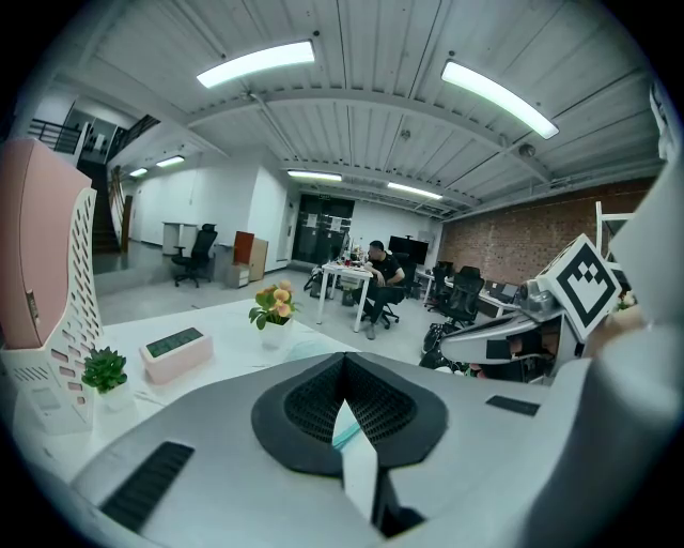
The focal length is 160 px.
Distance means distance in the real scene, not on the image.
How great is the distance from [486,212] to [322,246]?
4421 mm

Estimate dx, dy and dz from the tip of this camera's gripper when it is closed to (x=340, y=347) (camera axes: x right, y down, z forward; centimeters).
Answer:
(-1.3, 13.8, 28.7)

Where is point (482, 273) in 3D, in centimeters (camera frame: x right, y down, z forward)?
(286.0, 0.0, 269.1)

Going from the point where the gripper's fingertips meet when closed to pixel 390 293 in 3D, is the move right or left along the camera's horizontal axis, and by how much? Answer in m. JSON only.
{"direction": "right", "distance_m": 0.641}

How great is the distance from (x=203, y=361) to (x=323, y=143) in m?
3.483

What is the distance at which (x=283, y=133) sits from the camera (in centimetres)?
224.6

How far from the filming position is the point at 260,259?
3204 millimetres

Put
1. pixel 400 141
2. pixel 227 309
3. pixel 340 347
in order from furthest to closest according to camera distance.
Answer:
pixel 400 141 > pixel 227 309 > pixel 340 347

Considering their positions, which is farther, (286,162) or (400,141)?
(286,162)

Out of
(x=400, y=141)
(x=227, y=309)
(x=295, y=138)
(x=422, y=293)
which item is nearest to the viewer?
(x=227, y=309)

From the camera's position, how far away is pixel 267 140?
2441 mm

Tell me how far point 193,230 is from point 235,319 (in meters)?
3.436

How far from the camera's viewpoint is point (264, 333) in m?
0.324

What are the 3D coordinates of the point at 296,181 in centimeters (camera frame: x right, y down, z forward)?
(-136.2, -274.2, 433.3)

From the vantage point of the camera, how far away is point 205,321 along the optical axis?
35.6cm

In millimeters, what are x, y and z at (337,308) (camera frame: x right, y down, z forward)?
(-86, 582, 2613)

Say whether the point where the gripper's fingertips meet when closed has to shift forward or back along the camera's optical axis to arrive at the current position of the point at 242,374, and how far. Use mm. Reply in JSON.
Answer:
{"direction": "forward", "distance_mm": 133}

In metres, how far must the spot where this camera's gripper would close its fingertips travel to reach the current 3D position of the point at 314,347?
0.197

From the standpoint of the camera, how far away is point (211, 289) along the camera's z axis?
2.202 meters

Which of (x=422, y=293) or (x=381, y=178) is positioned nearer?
(x=381, y=178)

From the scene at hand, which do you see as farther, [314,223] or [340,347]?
[314,223]

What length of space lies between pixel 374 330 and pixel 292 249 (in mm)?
3827

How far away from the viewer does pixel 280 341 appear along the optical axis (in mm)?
338

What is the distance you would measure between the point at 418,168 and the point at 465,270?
2164 mm

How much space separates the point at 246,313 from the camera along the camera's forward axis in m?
0.462

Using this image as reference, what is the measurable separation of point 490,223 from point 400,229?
240.9 cm

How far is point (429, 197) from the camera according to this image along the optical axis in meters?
3.638
